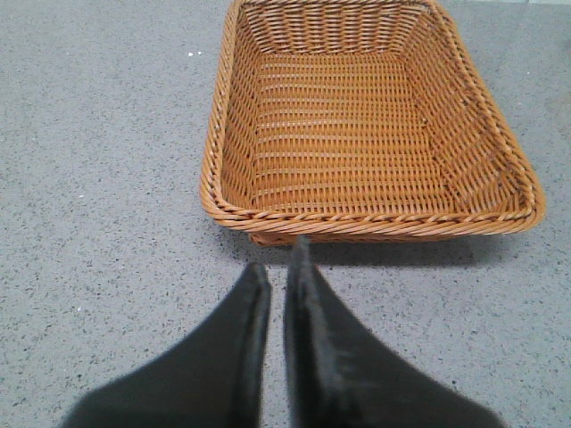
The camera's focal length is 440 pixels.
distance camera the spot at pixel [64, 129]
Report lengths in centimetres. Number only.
44.3
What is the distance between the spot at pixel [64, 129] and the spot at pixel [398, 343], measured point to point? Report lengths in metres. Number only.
0.371
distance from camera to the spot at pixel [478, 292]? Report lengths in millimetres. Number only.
328
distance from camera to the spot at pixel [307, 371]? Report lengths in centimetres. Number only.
8.2
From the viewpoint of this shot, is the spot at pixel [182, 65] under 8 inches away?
no
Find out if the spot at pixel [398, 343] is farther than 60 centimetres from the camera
no
